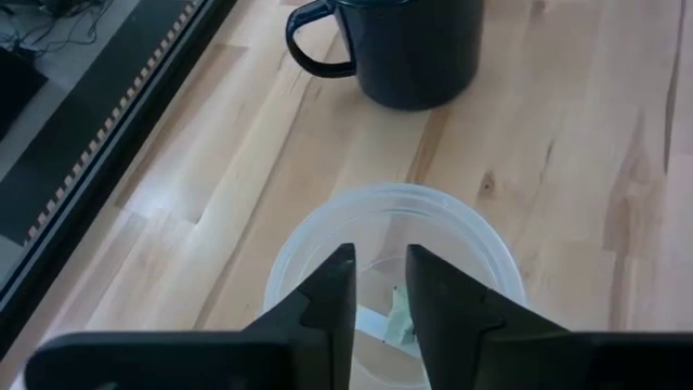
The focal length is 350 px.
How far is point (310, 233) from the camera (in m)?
0.161
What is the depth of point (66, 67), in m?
1.878
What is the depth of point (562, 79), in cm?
22.1
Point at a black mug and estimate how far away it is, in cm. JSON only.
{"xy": [413, 38], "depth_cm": 18.3}
